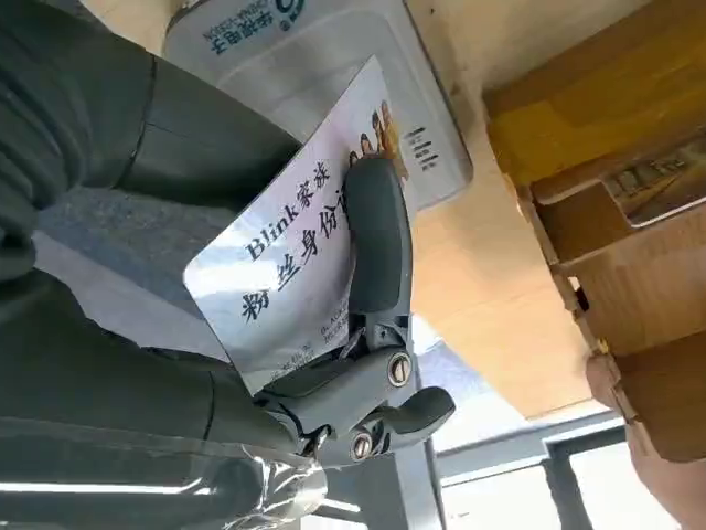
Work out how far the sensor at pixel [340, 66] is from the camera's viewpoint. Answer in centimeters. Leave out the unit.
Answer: 16.8
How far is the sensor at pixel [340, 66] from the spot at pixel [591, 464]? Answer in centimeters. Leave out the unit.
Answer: 360.2
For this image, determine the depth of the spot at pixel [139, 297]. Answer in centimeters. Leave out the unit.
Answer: 153.0
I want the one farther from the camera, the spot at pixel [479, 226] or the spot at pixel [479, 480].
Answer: spot at pixel [479, 480]
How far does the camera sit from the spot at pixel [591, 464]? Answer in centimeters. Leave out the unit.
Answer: 308.7
